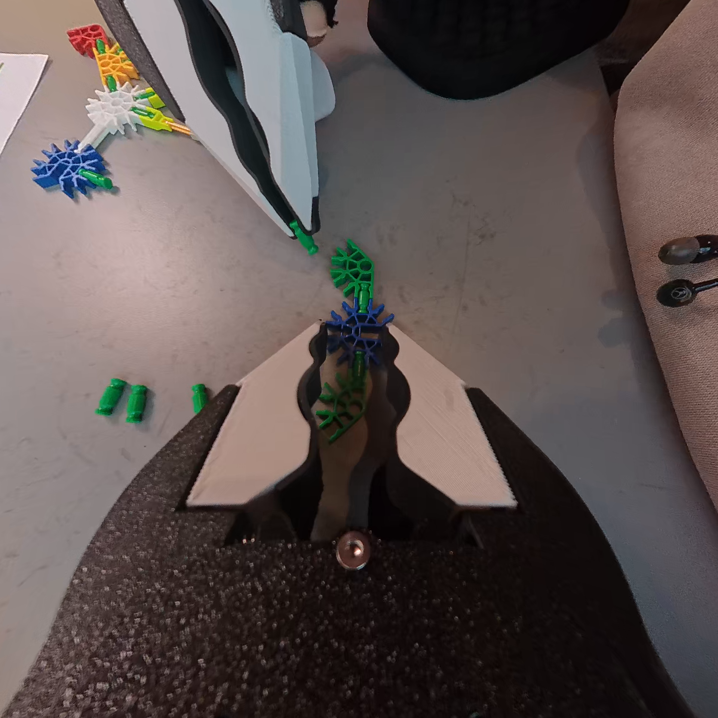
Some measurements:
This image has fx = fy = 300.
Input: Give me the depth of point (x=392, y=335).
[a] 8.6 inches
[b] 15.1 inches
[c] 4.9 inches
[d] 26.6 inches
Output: c
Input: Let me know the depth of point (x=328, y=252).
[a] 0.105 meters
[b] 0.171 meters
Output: b
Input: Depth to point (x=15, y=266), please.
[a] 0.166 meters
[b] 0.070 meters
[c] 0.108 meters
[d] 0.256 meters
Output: a
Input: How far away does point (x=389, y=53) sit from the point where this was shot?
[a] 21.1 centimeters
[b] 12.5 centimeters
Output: a
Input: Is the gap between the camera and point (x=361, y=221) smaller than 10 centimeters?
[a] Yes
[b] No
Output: b
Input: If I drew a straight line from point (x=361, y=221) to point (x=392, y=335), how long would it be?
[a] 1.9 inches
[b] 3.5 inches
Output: b
